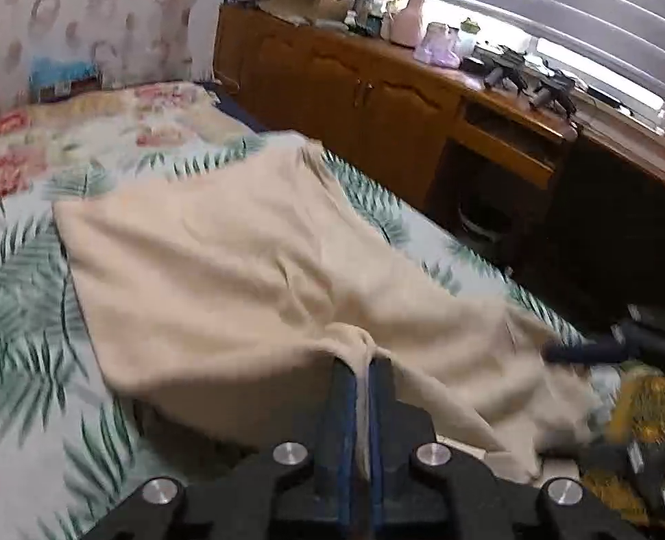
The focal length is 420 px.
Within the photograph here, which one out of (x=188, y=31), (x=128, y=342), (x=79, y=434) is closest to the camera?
(x=79, y=434)

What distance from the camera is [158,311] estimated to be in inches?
10.14

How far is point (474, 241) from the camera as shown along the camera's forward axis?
158.0 cm

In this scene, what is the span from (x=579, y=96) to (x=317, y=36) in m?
1.062

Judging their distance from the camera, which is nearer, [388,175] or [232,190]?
[232,190]

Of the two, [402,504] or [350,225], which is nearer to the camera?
[402,504]

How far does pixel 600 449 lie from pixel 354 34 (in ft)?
5.899

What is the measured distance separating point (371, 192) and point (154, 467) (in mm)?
362

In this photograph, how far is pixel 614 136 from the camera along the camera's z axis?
1237 millimetres

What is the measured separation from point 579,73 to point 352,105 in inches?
36.69

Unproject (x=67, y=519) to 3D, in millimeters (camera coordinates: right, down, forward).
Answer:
(-142, 130, 160)

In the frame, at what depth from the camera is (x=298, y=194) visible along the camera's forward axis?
370 mm

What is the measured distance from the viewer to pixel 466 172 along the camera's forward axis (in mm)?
1504

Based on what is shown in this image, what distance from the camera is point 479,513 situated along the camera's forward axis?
6.2cm

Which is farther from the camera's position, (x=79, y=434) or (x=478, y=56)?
(x=478, y=56)

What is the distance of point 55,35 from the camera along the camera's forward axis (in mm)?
1408

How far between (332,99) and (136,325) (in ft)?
5.089

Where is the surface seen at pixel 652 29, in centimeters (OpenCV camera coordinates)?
(116.1, -89.3, 102.4)

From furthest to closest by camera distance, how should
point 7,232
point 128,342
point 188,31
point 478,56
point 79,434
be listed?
1. point 188,31
2. point 478,56
3. point 7,232
4. point 128,342
5. point 79,434

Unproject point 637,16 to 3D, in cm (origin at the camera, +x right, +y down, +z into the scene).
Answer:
(111.7, -95.2, 104.1)

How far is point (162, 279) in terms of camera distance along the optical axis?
0.278m

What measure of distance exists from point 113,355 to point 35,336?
70 mm

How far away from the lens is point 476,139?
125.1 centimetres
